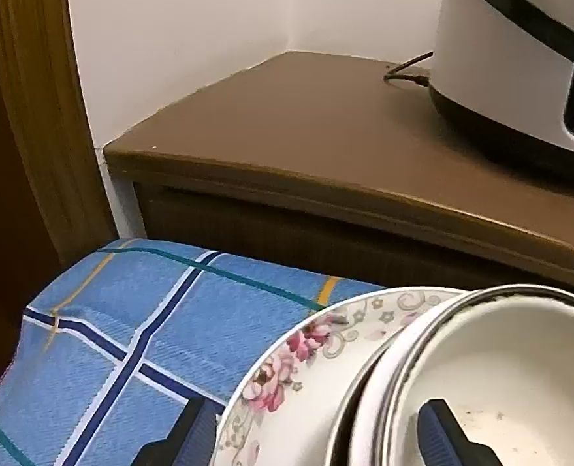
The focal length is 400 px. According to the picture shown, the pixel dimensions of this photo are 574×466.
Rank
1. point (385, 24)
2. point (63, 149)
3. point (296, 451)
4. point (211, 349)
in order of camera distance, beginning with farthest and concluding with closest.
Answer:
point (385, 24), point (63, 149), point (211, 349), point (296, 451)

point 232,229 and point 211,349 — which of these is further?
point 232,229

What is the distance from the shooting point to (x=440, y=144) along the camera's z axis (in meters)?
0.30

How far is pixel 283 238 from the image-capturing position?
29.1 centimetres

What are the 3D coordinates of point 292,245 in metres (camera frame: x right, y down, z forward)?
(0.004, 0.009, 0.290)

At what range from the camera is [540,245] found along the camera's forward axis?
0.21 metres

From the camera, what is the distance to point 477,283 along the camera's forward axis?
0.24 m

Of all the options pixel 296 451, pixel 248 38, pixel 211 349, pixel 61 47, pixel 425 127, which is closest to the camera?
pixel 296 451

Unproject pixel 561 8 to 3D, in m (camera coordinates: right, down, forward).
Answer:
(0.167, -0.155, 0.183)

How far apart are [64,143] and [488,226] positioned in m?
0.29

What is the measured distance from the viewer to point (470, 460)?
0.07m

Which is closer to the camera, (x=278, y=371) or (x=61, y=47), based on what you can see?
(x=278, y=371)

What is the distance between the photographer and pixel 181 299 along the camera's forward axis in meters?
0.22

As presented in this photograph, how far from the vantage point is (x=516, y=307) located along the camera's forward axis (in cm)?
10.7

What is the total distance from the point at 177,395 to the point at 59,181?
0.19m

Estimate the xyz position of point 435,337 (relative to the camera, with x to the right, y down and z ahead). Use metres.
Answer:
(0.040, 0.028, 0.100)

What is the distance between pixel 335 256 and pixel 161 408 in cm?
15.9

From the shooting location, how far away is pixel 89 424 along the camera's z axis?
0.16m

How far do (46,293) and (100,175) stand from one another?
0.10 meters

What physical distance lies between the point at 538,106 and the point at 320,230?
0.18m

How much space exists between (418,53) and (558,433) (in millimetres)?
555

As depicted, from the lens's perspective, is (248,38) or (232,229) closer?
(232,229)

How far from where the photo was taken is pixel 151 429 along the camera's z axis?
0.16m
